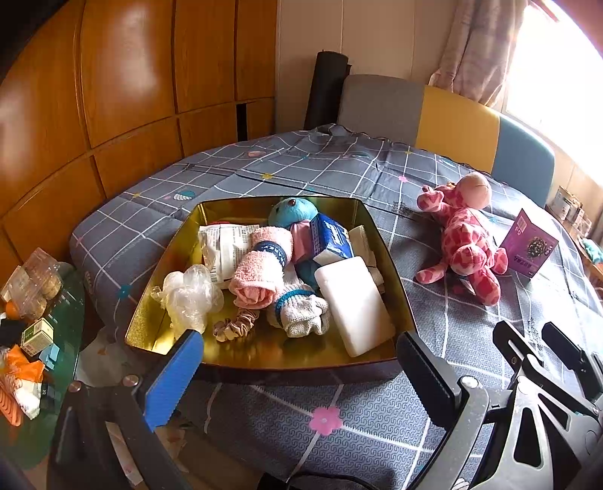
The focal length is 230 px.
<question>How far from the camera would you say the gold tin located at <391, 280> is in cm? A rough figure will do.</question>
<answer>25 centimetres</answer>
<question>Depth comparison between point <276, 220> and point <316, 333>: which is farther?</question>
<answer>point <276, 220></answer>
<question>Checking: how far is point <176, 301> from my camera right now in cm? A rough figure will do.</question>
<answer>21 centimetres</answer>
